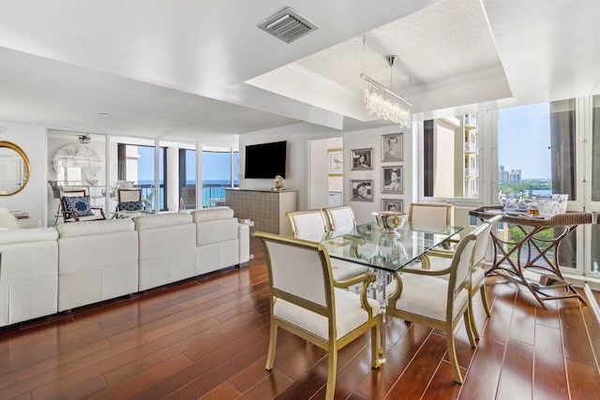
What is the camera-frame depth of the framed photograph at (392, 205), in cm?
475.8
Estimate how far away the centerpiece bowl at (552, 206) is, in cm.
289.8
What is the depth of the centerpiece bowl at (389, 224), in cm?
280.9
